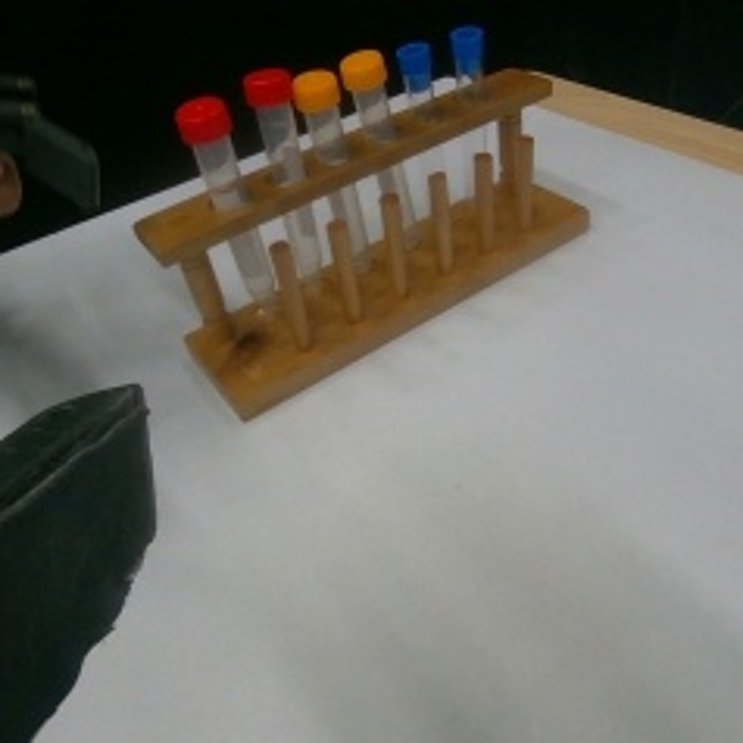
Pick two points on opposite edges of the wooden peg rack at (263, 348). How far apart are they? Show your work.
True size ≈ 20.2 cm
Opposite edges: (201, 315), (533, 163)
Size in the image = √((533 - 201)² + (315 - 163)²) = 365 px
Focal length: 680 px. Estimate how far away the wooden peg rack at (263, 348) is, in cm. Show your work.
Depth = focal length · true size / size in the image = 680 · 20.2 / 365 = 37.6 cm
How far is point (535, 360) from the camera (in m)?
0.338
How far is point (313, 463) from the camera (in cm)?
30.5
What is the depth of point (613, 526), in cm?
26.3
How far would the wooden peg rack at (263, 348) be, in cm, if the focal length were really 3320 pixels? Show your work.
Depth = focal length · true size / size in the image = 3320 · 20.2 / 365 = 183.7 cm
